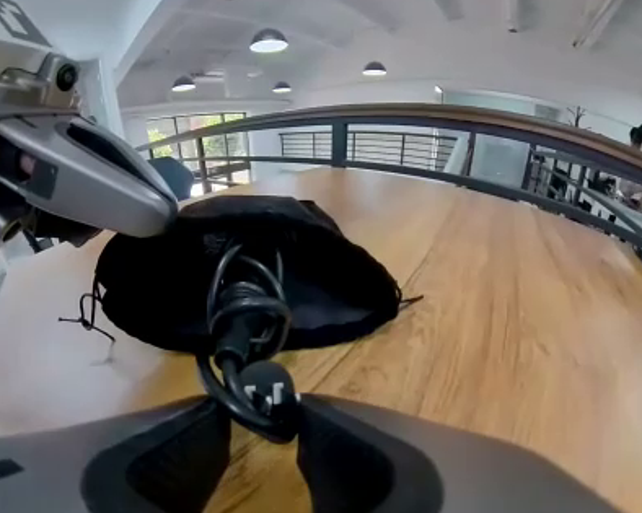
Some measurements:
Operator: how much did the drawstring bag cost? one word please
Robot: unknown
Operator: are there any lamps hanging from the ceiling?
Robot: yes, several
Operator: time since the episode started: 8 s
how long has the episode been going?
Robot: 8 seconds
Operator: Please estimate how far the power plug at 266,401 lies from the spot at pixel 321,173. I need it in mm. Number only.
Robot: 803
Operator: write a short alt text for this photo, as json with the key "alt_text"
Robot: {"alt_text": "a gripper holding a coiled black cable with a plug over a black drawstring bag on a wooden table"}
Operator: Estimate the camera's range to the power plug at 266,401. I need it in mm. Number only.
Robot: 85
